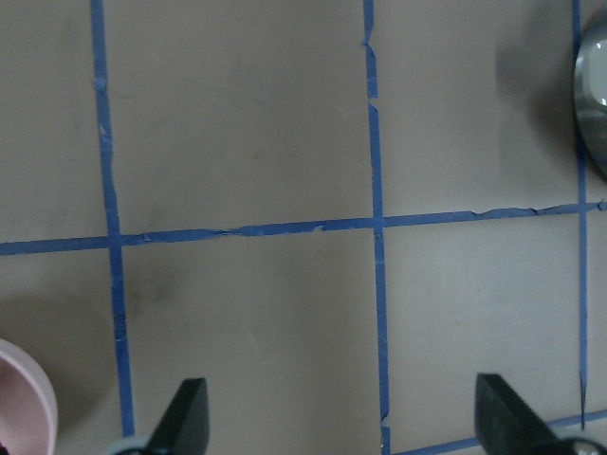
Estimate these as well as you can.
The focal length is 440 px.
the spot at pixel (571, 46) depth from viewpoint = 45 cm
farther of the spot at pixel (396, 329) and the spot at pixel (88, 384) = the spot at pixel (396, 329)
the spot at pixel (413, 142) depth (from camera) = 42 cm
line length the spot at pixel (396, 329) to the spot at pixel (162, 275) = 22 cm
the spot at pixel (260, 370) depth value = 40 cm
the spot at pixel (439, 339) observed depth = 44 cm
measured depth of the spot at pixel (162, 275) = 37 cm
